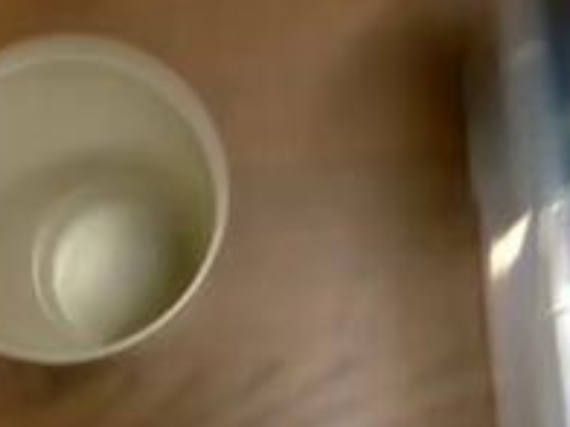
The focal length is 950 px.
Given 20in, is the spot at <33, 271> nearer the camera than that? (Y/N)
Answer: Y
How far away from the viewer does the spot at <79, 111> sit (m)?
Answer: 0.297
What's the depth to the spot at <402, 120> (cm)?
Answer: 44.7
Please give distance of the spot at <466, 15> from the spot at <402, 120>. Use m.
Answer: 0.060
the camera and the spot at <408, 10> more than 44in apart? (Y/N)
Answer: N
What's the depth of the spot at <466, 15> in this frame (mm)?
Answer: 459
